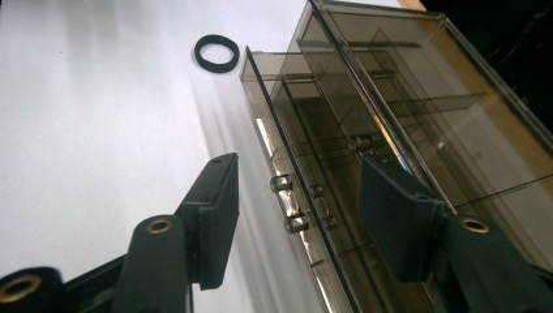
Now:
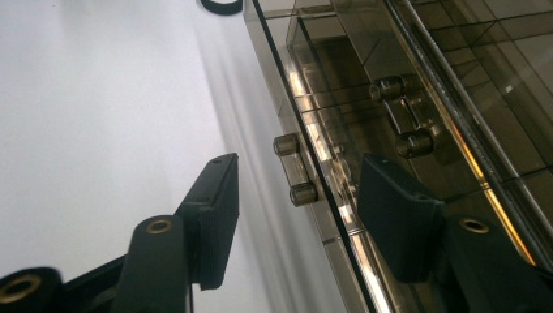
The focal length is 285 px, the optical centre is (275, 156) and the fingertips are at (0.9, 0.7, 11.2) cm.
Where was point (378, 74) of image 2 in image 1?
[352, 132]
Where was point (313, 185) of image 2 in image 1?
[304, 216]
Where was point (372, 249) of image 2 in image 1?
[355, 269]
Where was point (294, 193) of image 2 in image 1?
[289, 222]
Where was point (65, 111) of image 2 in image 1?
[68, 147]
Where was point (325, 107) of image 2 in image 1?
[305, 155]
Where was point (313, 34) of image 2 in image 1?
[294, 95]
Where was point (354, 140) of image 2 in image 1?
[330, 181]
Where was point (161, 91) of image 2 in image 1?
[160, 134]
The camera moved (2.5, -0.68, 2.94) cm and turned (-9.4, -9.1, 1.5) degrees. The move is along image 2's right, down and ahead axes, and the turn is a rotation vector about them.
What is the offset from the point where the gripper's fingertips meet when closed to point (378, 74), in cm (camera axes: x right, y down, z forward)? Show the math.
In image 1: (352, 132)
Lens distortion: small
With the camera's turn undone = (352, 132) rotated by (9.4, 9.1, -1.5) degrees = (405, 78)
Disparity in x = 405 - 378 = 27 px
Pixels from centre = 405 - 275 = 130 px
Depth = (focal length * move right - pixels from centre * move ahead) / disparity = (285 * 2.5 - 130 * 2.94) / 27 = (712.5 - 382.2) / 27 = 330.3 / 27 = 12.2 cm
Right of the camera = (x - centre x) * depth / focal length = (378 - 275) * 12.2 / 285 = 4.4 cm
Down from the camera = (y - centre y) * depth / focal length = (74 - 156) * 12.2 / 285 = -3.5 cm
Offset = (right, down, depth) - fingertips = (4.4, -3.5, 12.2) - (0.9, 0.7, 11.2) = (3.5, -4.2, 1.0) cm
Would closing now pinch that exact spot? no
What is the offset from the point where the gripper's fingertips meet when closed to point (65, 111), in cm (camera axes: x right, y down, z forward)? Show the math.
In image 1: (68, 147)
Lens distortion: small
With the camera's turn undone = (68, 147) rotated by (9.4, 9.1, -1.5) degrees = (127, 107)
Disparity in x = 127 - 65 = 62 px
Pixels from centre = 127 - 275 = -148 px
Depth = (focal length * move right - pixels from centre * move ahead) / disparity = (285 * 2.5 - (-148) * 2.94) / 62 = (712.5 - (-435.12)) / 62 = 1147.62 / 62 = 18.5 cm
Right of the camera ≈ -13.8 cm
Down from the camera ≈ -2.9 cm
Offset = (right, down, depth) - fingertips = (-13.8, -2.9, 18.5) - (0.9, 0.7, 11.2) = (-14.7, -3.6, 7.3) cm
Would closing now pinch that exact spot? no
